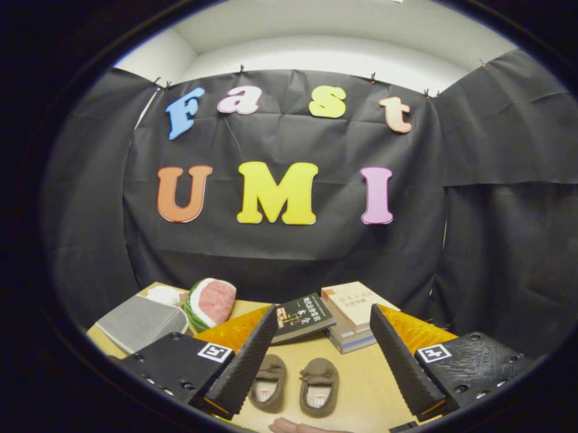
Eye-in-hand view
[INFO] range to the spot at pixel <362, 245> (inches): 33.7
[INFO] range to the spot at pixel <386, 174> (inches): 33.7
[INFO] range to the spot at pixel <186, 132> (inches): 34.6
